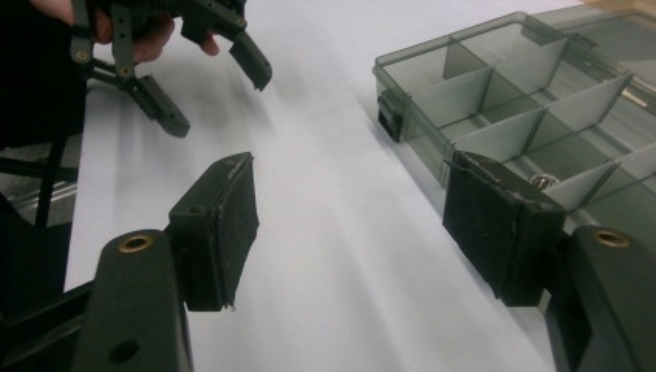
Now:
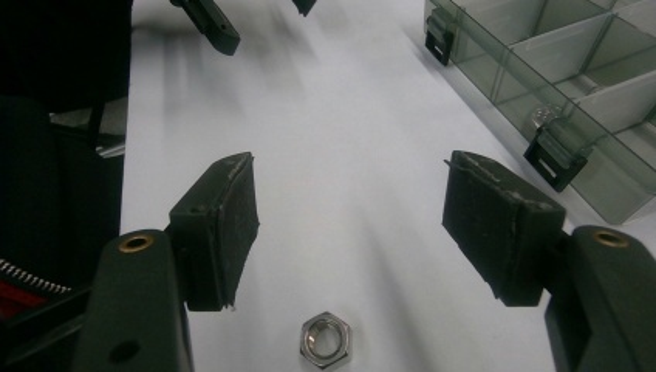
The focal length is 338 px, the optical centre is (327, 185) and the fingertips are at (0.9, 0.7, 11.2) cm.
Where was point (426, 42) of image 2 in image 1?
[379, 117]
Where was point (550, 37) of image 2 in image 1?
[492, 129]
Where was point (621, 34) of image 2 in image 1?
[551, 125]
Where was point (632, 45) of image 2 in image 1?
[562, 137]
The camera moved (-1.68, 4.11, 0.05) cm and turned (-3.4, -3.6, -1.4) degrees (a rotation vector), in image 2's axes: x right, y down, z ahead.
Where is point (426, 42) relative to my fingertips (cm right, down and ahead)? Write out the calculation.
Same point in image 1: (379, 117)
Lens distortion: small
With the camera's turn undone = (379, 117) rotated by (3.4, 3.6, 1.4) degrees = (404, 96)
Shift in y = 96 − 42 = 54 px
Pixels from centre = 96 − 185 = -89 px
Depth = (focal length × move down − pixels from centre × move ahead) ÷ shift = (338 × 4.11 − (-89) × 0.05) ÷ 54 = (1389.18 − (-4.45)) ÷ 54 = 1393.63 ÷ 54 = 25.8 cm
Right of the camera = (x − centre x) × depth ÷ focal length = (426 − 327) × 25.8 ÷ 338 = 7.6 cm
Down from the camera = (y − centre y) × depth ÷ focal length = (42 − 185) × 25.8 ÷ 338 = -10.9 cm
Offset = (right, down, depth) − fingertips = (7.6, -10.9, 25.8) − (0.9, 0.7, 11.2) = (6.7, -11.6, 14.6) cm
Between the fingers? no
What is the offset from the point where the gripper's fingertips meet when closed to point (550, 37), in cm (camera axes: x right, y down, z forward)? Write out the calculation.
Same point in image 1: (492, 129)
Lens distortion: small
With the camera's turn undone = (492, 129) rotated by (3.4, 3.6, 1.4) degrees = (523, 110)
Shift in y = 110 − 37 = 73 px
Pixels from centre = 110 − 185 = -75 px
Depth = (focal length × move down − pixels from centre × move ahead) ÷ shift = (338 × 4.11 − (-75) × 0.05) ÷ 73 = (1389.18 − (-3.75)) ÷ 73 = 1392.93 ÷ 73 = 19.1 cm
Right of the camera ≈ 12.8 cm
Down from the camera ≈ -8.4 cm
Offset = (right, down, depth) − fingertips = (12.8, -8.4, 19.1) − (0.9, 0.7, 11.2) = (11.9, -9.1, 7.9) cm
Between the fingers? no
